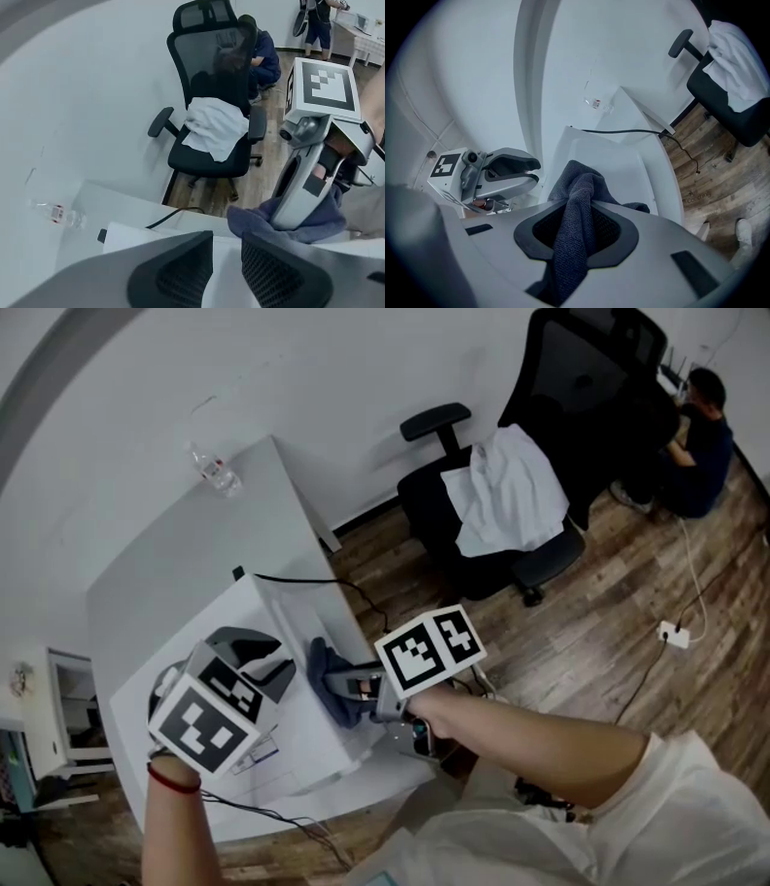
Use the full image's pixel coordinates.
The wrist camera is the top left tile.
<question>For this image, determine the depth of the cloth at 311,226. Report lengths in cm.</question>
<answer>10.1 cm</answer>
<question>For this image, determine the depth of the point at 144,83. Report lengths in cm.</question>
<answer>92.6 cm</answer>
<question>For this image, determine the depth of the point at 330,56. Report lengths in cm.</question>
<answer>168.9 cm</answer>
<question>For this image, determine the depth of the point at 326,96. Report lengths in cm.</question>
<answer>9.1 cm</answer>
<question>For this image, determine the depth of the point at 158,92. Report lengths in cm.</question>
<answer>105.7 cm</answer>
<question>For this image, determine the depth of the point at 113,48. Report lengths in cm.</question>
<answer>67.7 cm</answer>
